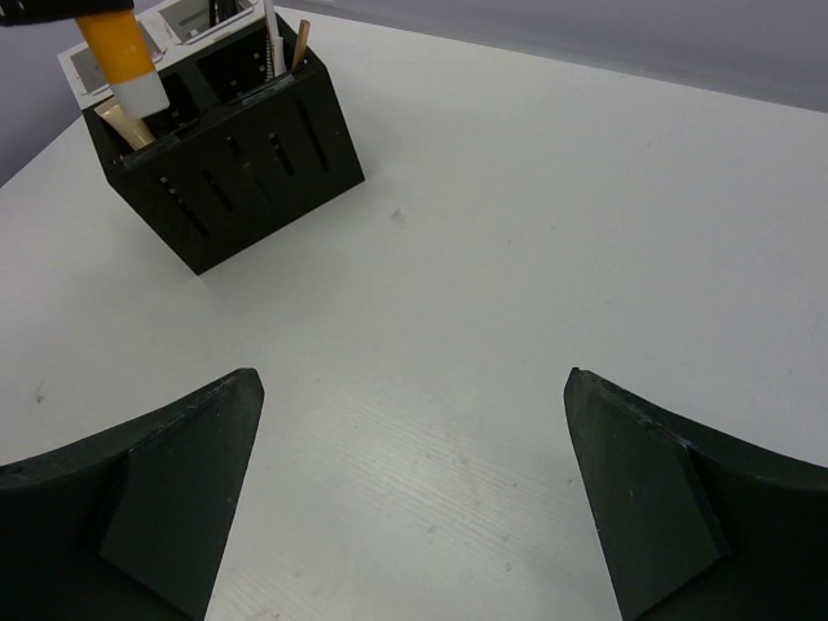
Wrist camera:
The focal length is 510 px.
find the forward offset of the black box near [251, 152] from the fingertips along the gripper's pointing direction
A: 0.287 m
B: 0.130 m
C: 0.087 m
D: 0.193 m
A: 0.287 m
The black box, left or right of the fingertips, and how much?
A: left: 0.132 m
B: right: 0.132 m
A: left: 0.132 m
